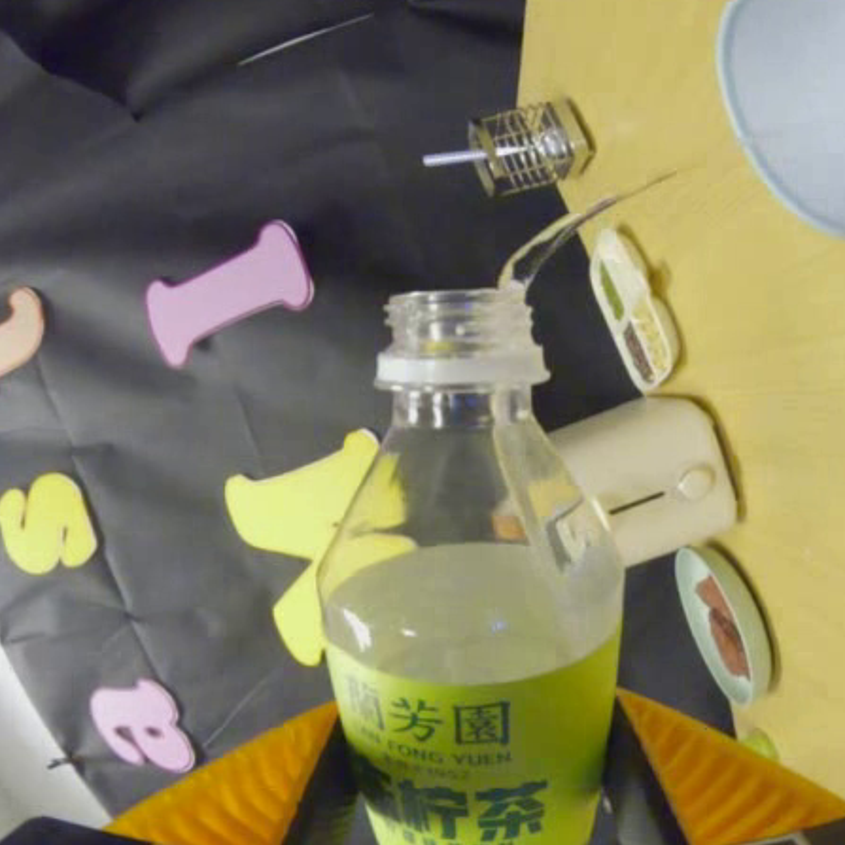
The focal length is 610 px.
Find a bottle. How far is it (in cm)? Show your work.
Position in the image: (469, 560)
Edges: (326, 622), (620, 607)
Size in the image = sqrt((620 - 326)^2 + (622 - 607)^2) = 294 px
Real size ≈ 5.0 cm
Depth = focal length * real size / size in the image = 610 * 5.0 / 294 = 10.4 cm
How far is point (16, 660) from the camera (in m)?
0.95
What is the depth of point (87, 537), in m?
0.91
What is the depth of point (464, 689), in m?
0.09
